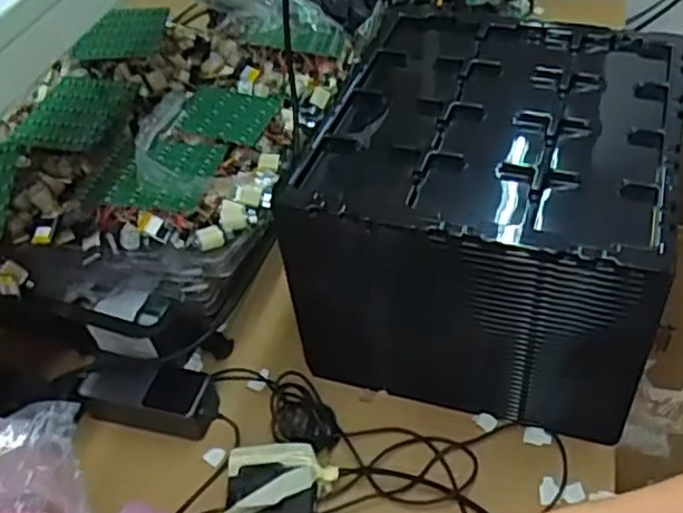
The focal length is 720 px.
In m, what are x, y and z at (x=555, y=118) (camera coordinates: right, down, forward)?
(0.196, -0.126, 0.647)

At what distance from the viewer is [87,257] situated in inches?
28.32

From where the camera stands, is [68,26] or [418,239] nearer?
[418,239]

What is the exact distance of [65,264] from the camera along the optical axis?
749 millimetres

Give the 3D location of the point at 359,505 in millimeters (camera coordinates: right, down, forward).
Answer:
(17, 233, 676)

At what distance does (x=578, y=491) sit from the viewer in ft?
2.174

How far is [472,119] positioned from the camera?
696mm

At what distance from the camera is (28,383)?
0.748 m

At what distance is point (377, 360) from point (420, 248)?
17.4 cm

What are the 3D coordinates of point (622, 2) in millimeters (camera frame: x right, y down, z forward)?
(514, -465, 1283)

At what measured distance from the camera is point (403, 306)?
2.171 ft

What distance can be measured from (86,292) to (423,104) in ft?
1.287

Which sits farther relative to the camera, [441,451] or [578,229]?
[578,229]

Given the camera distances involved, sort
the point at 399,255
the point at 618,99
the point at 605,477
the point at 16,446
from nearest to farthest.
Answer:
the point at 16,446
the point at 399,255
the point at 618,99
the point at 605,477

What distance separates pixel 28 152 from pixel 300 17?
1.420 ft

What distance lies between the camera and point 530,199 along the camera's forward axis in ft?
1.983

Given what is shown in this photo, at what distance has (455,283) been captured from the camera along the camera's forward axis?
0.617 metres

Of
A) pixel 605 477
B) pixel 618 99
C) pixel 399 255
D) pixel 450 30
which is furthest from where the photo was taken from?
pixel 605 477

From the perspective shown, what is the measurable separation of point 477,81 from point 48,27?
25.99 inches

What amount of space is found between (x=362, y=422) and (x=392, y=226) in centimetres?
24.0

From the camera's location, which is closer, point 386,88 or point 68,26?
point 386,88

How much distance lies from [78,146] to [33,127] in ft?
0.214

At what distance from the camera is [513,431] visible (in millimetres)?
707
